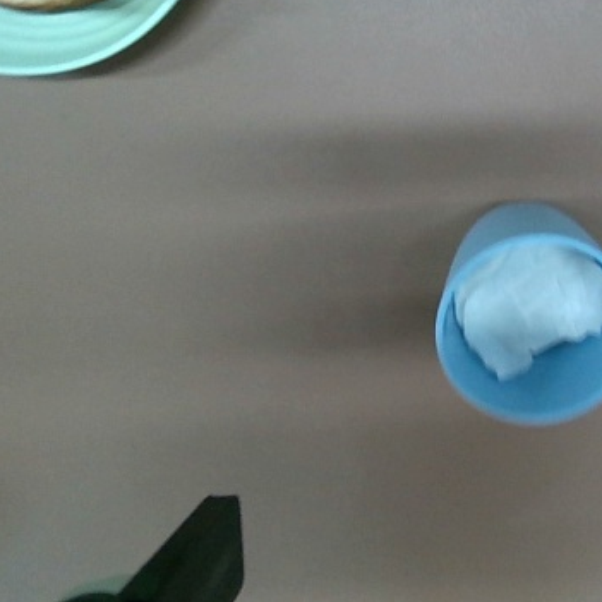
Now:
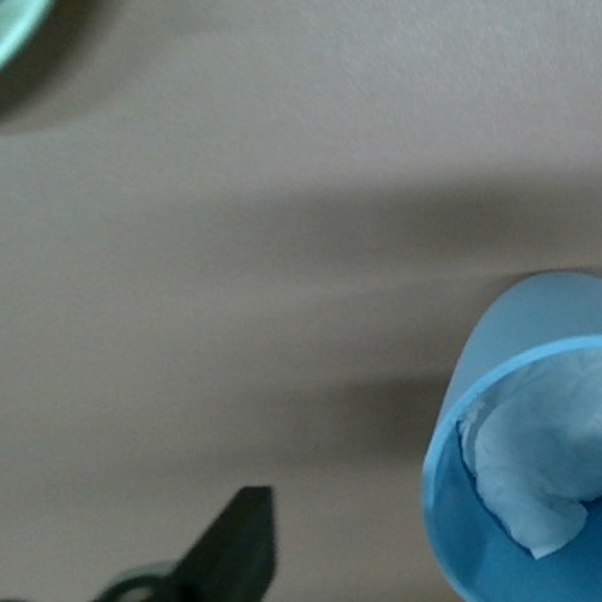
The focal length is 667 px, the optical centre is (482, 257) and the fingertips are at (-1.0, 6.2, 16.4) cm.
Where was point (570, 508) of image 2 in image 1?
[522, 354]
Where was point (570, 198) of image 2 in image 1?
[536, 149]
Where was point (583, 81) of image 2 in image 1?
[551, 68]
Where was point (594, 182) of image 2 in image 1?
[553, 139]
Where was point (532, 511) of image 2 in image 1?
[499, 353]
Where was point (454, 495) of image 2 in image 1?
[452, 339]
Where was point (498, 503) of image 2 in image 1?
[478, 346]
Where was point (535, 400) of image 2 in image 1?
[506, 283]
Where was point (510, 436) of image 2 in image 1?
[488, 305]
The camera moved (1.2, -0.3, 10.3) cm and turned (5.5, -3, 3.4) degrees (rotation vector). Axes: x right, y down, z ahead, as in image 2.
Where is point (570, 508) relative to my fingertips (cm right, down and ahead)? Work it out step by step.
Same point in image 1: (522, 354)
Lens distortion: small
Without the rotation = (522, 354) rotated by (-5.5, 3, -3.4) degrees = (566, 417)
Shift in y = 417 − 508 = -91 px
Pixels from centre = 417 − 257 = 160 px
Depth = (focal length × move down − pixels from centre × move ahead) ÷ shift = (667 × (-0.3) − 160 × 10.3) ÷ (-91) = (-200.1 − 1648) ÷ (-91) = -1848.1 ÷ (-91) = 20.3 cm
Right of the camera = (x − centre x) × depth ÷ focal length = (570 − 482) × 20.3 ÷ 667 = 2.7 cm
Down from the camera = (y − centre y) × depth ÷ focal length = (508 − 257) × 20.3 ÷ 667 = 7.6 cm
Offset = (right, down, depth) − fingertips = (2.7, 7.6, 20.3) − (-1.0, 6.2, 16.4) = (3.7, 1.4, 3.9) cm
Between the fingers? no
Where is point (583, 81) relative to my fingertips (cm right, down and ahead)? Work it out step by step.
Same point in image 1: (551, 68)
Lens distortion: small
Without the rotation = (551, 68) rotated by (-5.5, 3, -3.4) degrees = (575, 130)
Shift in y = 130 − 81 = 49 px
Pixels from centre = 130 − 257 = -127 px
Depth = (focal length × move down − pixels from centre × move ahead) ÷ shift = (667 × (-0.3) − (-127) × 10.3) ÷ 49 = (-200.1 − (-1308.1)) ÷ 49 = 1108 ÷ 49 = 22.6 cm
Right of the camera = (x − centre x) × depth ÷ focal length = (583 − 482) × 22.6 ÷ 667 = 3.4 cm
Down from the camera = (y − centre y) × depth ÷ focal length = (81 − 257) × 22.6 ÷ 667 = -6.0 cm
Offset = (right, down, depth) − fingertips = (3.4, -6.0, 22.6) − (-1.0, 6.2, 16.4) = (4.4, -12.2, 6.2) cm
Between the fingers? no
